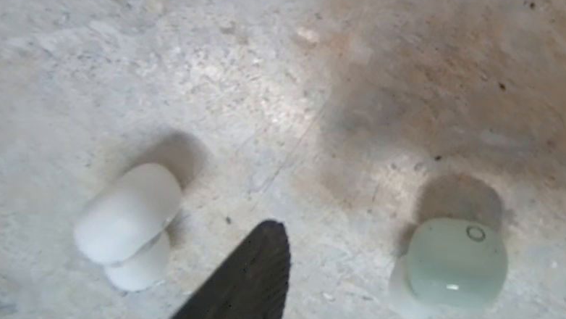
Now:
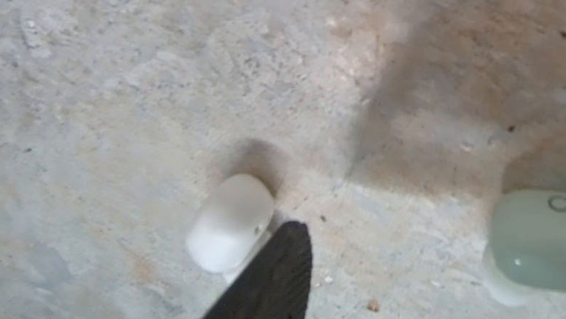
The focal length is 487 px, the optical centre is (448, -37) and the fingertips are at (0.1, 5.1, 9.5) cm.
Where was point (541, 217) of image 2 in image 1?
[460, 243]
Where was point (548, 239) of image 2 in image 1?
[466, 264]
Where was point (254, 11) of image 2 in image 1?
[221, 4]
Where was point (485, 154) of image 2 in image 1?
[409, 177]
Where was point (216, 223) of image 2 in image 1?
[124, 212]
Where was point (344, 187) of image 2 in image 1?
[261, 191]
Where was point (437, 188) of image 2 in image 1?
[355, 204]
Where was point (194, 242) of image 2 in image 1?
[85, 230]
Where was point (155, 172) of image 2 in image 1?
[39, 147]
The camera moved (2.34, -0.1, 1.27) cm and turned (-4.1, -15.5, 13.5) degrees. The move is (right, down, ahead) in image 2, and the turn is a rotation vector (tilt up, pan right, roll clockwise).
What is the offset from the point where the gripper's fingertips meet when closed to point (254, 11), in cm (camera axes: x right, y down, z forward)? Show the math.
Match in image 1: (221, 4)
Lens distortion: small
Corrected for the turn = (221, 4) rotated by (4.1, 15.5, -13.5) degrees = (377, 0)
Shift in x = 377 - 254 = 123 px
Pixels from centre = 377 - 448 = -71 px
Depth = (focal length * move right - pixels from centre * move ahead) / shift = (487 * 2.34 - (-71) * 1.27) / 123 = (1139.58 - (-90.17)) / 123 = 1229.75 / 123 = 10.0 cm
Right of the camera = (x - centre x) * depth / focal length = (254 - 448) * 10.0 / 487 = -4.0 cm
Down from the camera = (y - centre y) * depth / focal length = (11 - (-37)) * 10.0 / 487 = 1.0 cm
Offset = (right, down, depth) - fingertips = (-4.0, 1.0, 10.0) - (0.1, 5.1, 9.5) = (-4.1, -4.1, 0.5) cm
If I closed now, would that point be between the fingertips? no
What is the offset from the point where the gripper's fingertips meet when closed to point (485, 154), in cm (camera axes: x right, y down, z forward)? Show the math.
Match in image 1: (409, 177)
Lens distortion: small
Corrected for the turn = (409, 177) rotated by (4.1, 15.5, -13.5) degrees = (588, 130)
Shift in x = 588 - 485 = 103 px
Pixels from centre = 588 - 448 = 140 px
Depth = (focal length * move right - pixels from centre * move ahead) / shift = (487 * 2.34 - 140 * 1.27) / 103 = (1139.58 - 177.8) / 103 = 961.78 / 103 = 9.3 cm
Right of the camera ≈ 0.7 cm
Down from the camera ≈ 3.4 cm
Offset = (right, down, depth) - fingertips = (0.7, 3.4, 9.3) - (0.1, 5.1, 9.5) = (0.6, -1.7, -0.2) cm
If I closed now, would that point be between the fingertips? maybe
